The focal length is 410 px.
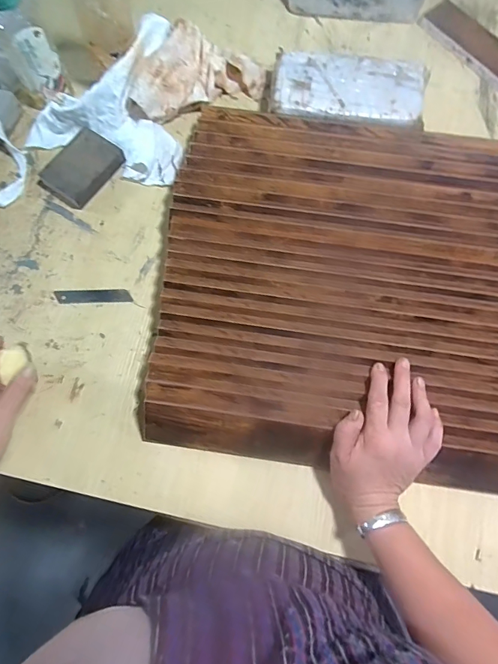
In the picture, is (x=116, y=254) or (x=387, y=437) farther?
(x=116, y=254)

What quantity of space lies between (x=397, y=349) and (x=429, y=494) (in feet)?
0.56

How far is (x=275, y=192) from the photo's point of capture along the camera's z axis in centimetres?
51.2

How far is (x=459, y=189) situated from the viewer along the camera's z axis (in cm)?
53.0

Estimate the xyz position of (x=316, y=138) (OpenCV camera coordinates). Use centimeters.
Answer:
(9.0, -26.0, 53.7)

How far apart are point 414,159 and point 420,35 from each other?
286mm

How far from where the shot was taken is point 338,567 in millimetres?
418

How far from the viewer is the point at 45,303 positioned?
51.6cm

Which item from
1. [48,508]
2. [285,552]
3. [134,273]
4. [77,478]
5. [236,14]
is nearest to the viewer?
[285,552]

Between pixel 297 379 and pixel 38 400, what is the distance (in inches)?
12.34

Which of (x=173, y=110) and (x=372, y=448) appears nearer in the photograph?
(x=372, y=448)

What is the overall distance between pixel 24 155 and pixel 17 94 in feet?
0.32

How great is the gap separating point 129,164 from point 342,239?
1.043ft

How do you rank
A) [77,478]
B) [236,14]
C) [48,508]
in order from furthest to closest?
1. [48,508]
2. [236,14]
3. [77,478]

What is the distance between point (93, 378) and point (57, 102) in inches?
15.41

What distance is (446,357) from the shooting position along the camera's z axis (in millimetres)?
473

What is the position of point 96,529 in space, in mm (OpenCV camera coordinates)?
(-475, 612, 1270)

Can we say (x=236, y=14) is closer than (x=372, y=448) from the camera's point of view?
No

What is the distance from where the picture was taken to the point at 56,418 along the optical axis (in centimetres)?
48.3

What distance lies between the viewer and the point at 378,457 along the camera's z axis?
1.389 ft

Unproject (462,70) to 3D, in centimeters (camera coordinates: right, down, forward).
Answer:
(33.3, -41.1, 63.7)

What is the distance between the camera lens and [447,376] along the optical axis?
0.47 metres

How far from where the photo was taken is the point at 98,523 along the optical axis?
1275 mm
